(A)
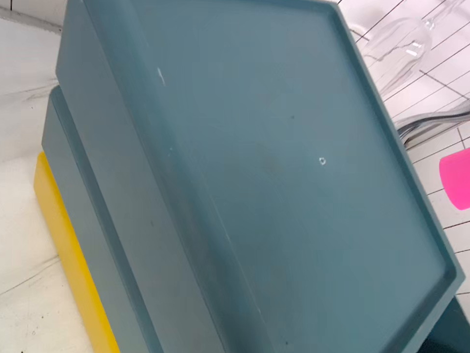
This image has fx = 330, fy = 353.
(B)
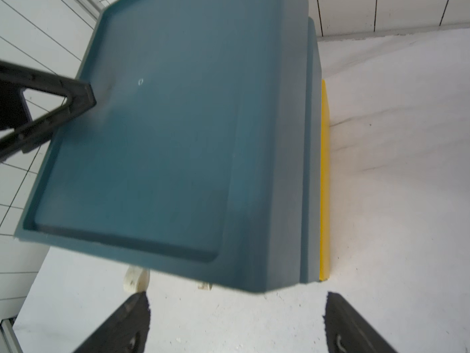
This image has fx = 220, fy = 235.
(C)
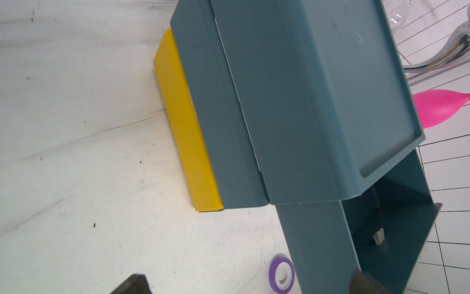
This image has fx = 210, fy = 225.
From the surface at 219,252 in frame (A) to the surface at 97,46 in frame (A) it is 0.090 m.
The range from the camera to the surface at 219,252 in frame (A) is 0.116 m.
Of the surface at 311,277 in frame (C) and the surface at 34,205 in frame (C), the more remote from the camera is the surface at 34,205 in frame (C).
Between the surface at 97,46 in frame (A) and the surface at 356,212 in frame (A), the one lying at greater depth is the surface at 356,212 in frame (A).
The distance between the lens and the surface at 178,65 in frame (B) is 0.138 m.
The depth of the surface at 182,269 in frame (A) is 0.121 m.
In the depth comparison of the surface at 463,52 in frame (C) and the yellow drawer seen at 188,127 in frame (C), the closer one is the yellow drawer seen at 188,127 in frame (C).
